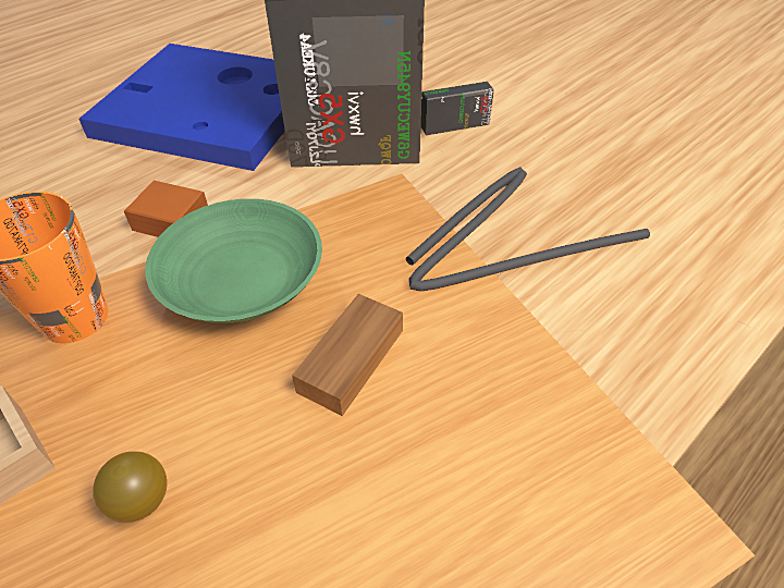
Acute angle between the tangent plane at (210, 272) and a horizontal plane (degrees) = 0
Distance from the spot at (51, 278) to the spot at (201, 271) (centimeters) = 8.8
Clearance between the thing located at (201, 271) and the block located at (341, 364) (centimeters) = 2.6
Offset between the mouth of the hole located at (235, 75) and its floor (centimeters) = 0.8
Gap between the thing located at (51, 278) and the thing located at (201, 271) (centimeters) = 2.5
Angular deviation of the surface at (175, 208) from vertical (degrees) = 90
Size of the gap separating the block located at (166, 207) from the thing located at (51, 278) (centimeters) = 5.4
